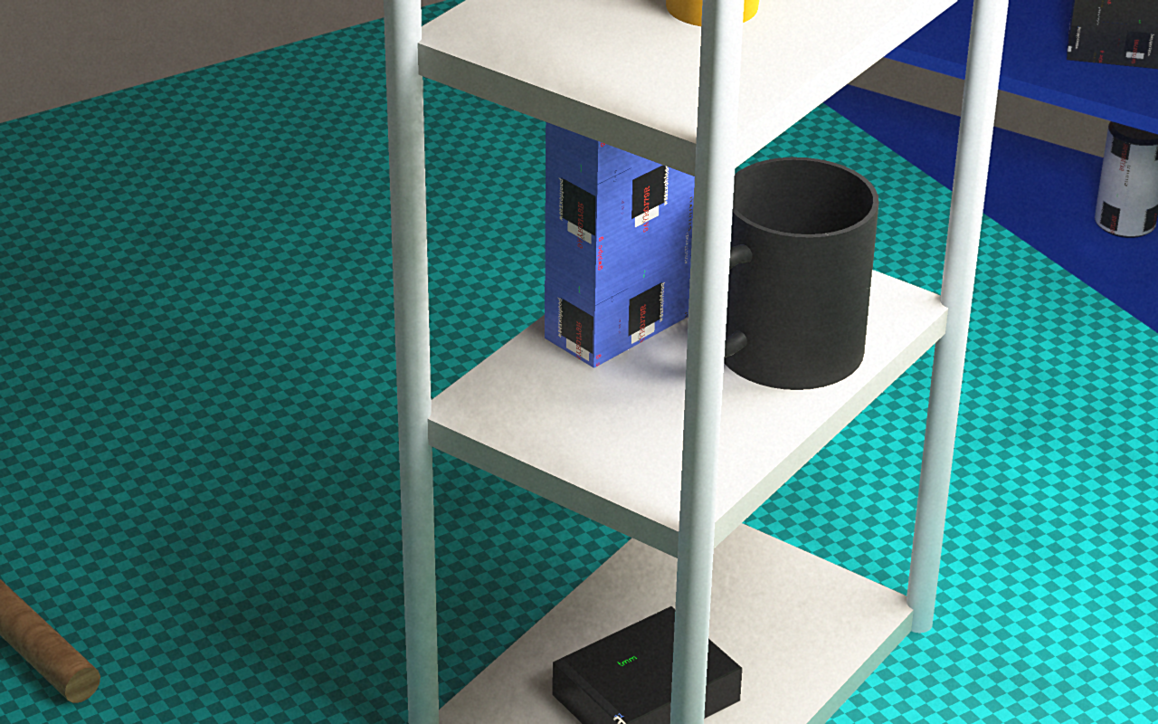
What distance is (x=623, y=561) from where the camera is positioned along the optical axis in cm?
163.6

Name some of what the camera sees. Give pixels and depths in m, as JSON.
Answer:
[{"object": "box", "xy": [637, 676], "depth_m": 1.505}]

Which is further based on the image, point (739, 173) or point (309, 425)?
point (309, 425)

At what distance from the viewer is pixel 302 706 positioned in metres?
1.547

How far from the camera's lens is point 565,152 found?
4.449 feet

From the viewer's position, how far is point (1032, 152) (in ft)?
9.520

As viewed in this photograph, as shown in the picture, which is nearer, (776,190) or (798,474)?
(776,190)

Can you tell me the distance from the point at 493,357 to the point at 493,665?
228 mm

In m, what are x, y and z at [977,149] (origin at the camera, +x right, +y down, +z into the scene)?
(0.220, -0.117, 1.408)

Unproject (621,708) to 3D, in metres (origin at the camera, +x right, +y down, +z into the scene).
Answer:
(0.024, 0.201, 1.482)

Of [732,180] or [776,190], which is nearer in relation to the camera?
[732,180]

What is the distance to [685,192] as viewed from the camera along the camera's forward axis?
140.5cm

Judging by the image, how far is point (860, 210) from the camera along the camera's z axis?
140.3 centimetres

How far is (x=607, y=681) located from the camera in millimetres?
1501

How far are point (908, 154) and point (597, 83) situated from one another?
172.4cm

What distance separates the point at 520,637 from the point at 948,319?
33.2cm

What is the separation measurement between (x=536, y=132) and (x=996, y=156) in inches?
36.51

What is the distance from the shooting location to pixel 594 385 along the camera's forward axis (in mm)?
1402
